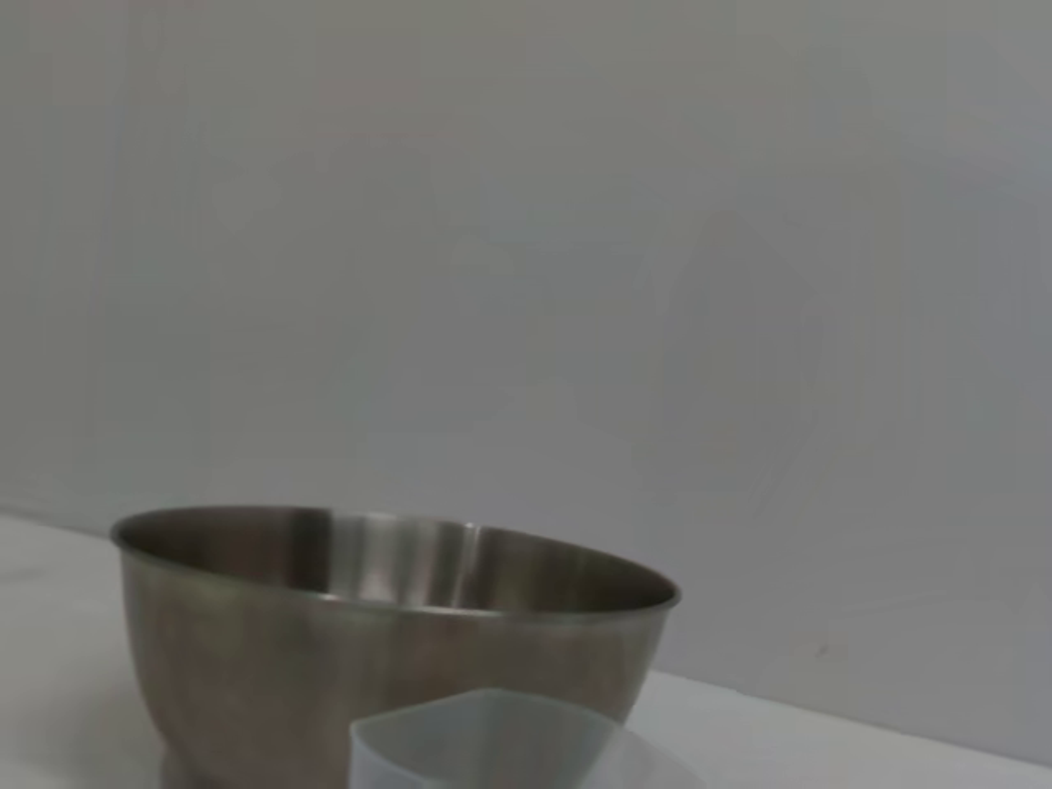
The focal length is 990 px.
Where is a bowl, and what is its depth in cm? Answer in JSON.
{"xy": [286, 623], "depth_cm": 31.5}
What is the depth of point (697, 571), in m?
0.615
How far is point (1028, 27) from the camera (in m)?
0.536
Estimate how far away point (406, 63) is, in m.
0.672
